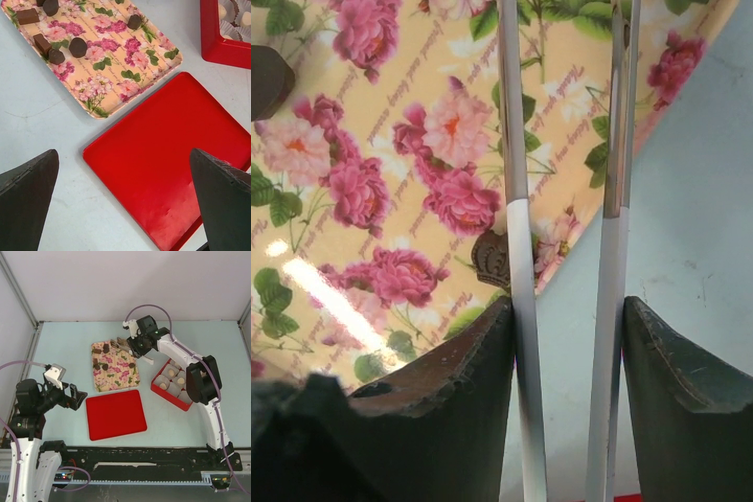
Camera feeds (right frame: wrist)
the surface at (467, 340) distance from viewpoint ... 10.7 centimetres
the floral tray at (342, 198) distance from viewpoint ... 22.5 centimetres
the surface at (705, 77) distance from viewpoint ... 18.9 centimetres
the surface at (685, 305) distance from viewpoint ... 21.0 centimetres
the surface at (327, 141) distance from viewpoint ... 22.0 centimetres
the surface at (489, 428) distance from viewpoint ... 10.2 centimetres
